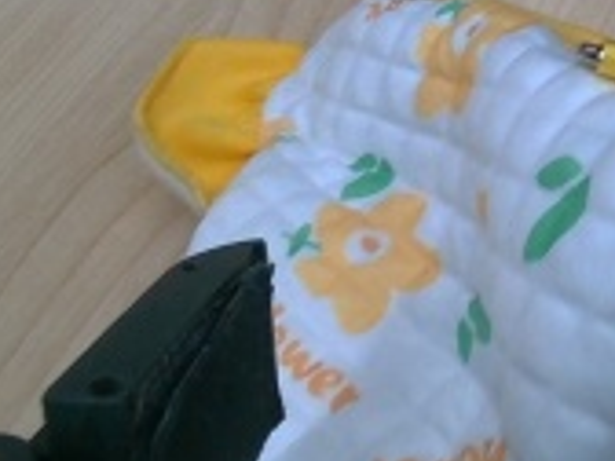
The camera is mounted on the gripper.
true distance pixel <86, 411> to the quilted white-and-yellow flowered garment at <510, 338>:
58 millimeters
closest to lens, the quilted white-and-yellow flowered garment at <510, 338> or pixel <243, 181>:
The quilted white-and-yellow flowered garment at <510, 338>
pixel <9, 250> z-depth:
217 millimeters
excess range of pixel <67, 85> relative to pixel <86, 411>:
162 millimeters
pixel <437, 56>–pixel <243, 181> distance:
48 millimeters
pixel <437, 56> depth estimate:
152 millimeters
